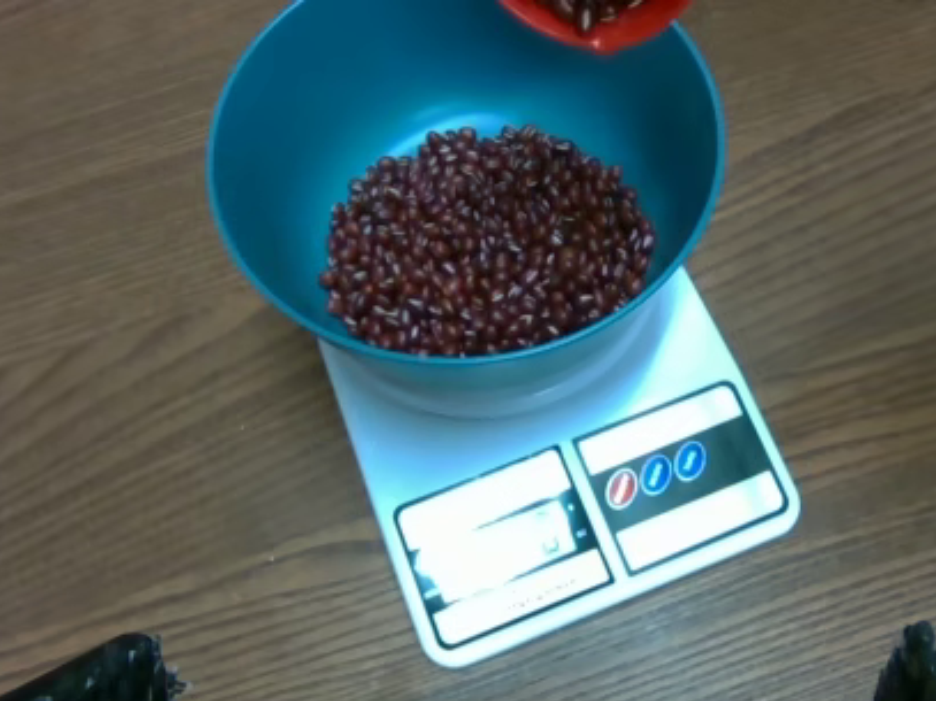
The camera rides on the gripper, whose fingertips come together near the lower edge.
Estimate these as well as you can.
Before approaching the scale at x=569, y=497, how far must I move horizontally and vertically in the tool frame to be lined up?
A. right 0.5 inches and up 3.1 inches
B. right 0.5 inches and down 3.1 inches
B
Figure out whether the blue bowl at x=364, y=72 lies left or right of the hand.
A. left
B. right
A
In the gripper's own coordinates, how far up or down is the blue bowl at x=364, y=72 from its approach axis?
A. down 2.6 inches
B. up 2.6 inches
B
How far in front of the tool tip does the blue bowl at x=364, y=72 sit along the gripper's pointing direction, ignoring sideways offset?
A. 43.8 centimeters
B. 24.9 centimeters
B
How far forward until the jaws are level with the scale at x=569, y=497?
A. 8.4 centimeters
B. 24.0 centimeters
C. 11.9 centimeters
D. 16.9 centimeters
D
